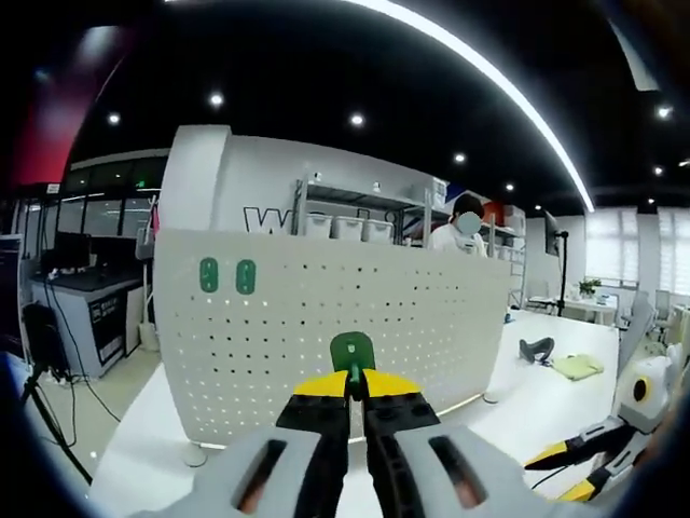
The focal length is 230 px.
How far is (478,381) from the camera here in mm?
465

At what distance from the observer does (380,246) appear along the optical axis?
33.6 cm

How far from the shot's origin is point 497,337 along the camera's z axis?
47.5 cm

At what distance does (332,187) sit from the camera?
2.242 metres

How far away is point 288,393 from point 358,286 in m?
0.198

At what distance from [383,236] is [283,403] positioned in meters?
2.295

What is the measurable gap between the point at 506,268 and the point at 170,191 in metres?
2.861

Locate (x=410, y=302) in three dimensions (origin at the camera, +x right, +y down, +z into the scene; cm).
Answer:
(9.7, 6.3, 36.1)

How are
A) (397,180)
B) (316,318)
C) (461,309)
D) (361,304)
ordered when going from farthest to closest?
(397,180), (461,309), (361,304), (316,318)

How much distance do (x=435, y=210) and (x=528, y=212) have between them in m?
3.723

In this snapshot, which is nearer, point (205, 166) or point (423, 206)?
point (205, 166)

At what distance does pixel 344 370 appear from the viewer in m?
0.120

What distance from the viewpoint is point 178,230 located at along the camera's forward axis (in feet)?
0.765

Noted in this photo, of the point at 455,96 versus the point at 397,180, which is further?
the point at 397,180

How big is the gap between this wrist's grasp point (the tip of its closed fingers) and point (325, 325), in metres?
0.195

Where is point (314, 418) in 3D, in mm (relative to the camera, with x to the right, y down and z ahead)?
(-13, 53, 66)

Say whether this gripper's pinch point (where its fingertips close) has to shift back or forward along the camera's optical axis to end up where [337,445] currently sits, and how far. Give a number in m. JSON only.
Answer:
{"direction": "back", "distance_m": 0.072}

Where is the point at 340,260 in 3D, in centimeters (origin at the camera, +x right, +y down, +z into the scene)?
(-1.5, -0.5, 31.6)

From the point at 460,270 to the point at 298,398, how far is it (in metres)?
0.401

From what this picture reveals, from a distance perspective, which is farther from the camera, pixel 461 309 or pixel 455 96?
pixel 455 96

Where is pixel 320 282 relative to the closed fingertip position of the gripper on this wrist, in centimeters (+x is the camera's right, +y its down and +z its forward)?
(-3.9, -2.6, 18.3)

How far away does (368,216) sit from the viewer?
302.9 centimetres

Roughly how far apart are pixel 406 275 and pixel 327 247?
0.137m

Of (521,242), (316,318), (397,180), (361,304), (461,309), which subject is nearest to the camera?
(316,318)

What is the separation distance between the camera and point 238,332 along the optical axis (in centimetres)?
27.0

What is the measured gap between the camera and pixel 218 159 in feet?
6.676

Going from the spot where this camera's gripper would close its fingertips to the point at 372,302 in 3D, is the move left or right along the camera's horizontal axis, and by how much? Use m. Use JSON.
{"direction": "right", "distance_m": 0.035}
